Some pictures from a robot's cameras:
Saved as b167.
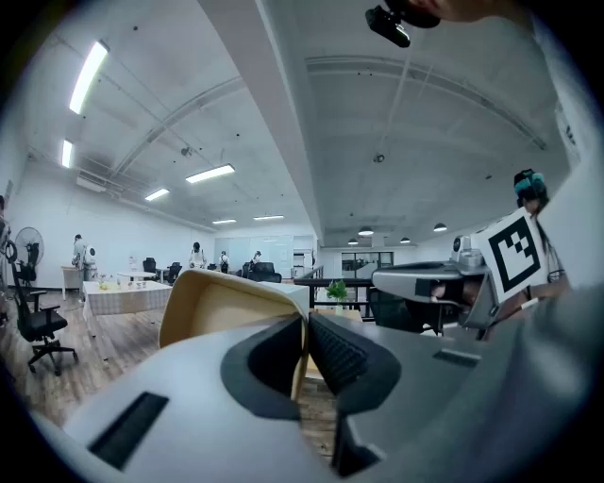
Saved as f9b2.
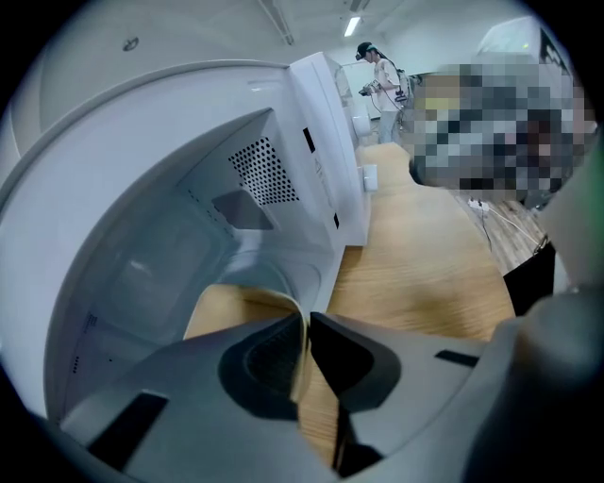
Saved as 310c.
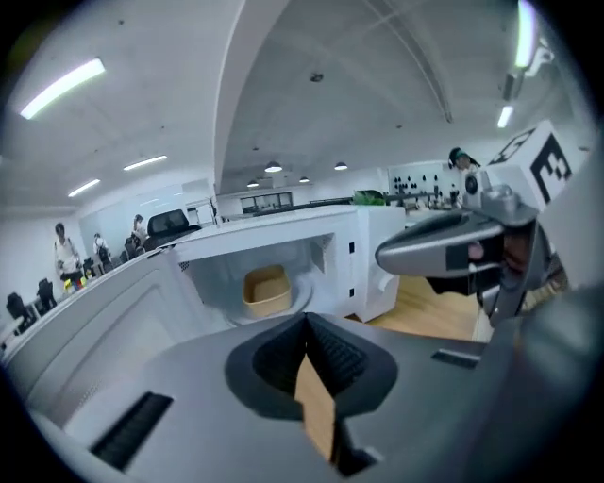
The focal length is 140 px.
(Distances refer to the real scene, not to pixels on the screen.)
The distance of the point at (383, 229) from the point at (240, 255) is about forty-three centimetres.
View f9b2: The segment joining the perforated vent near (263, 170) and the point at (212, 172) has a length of eight centimetres.
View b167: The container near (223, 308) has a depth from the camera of fourteen centimetres.
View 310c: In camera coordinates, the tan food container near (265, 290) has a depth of thirty-nine centimetres.
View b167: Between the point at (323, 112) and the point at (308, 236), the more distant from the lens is the point at (308, 236).
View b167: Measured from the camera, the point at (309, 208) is two hundred fifty-six centimetres away.
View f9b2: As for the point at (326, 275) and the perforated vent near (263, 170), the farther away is the point at (326, 275).
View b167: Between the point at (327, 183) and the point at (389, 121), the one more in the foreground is the point at (389, 121).
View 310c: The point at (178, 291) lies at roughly eighteen centimetres from the camera.
